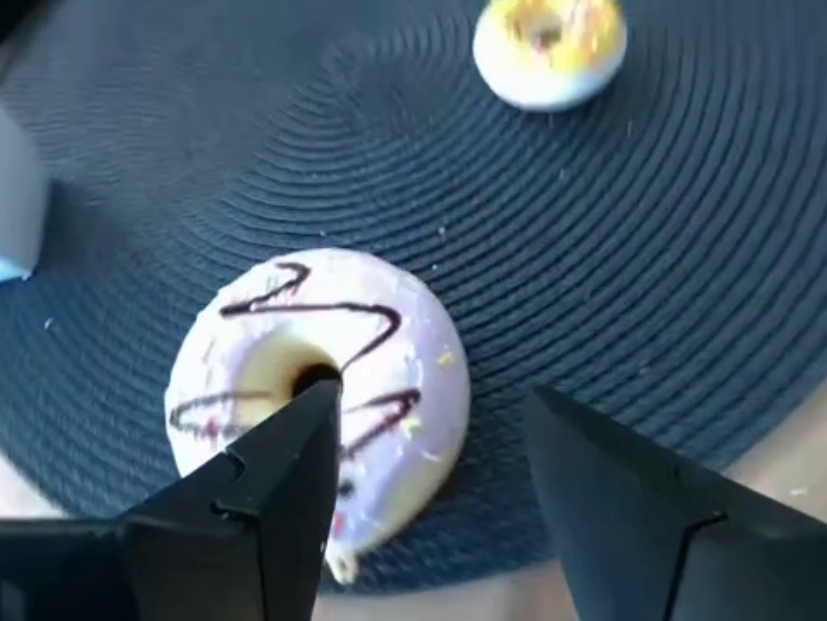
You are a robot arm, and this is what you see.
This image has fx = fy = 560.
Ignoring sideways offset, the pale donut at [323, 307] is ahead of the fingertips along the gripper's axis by 1.6in.
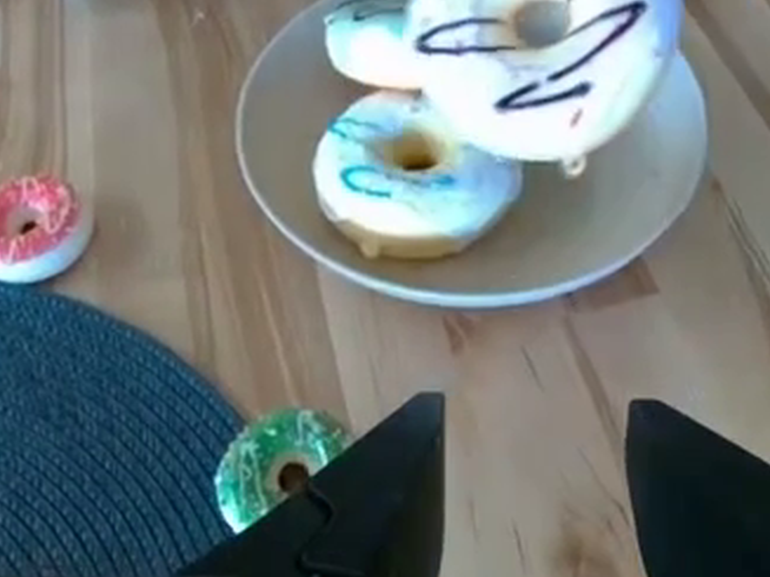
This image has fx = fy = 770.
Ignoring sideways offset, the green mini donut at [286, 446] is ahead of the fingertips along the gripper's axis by 5.0in.
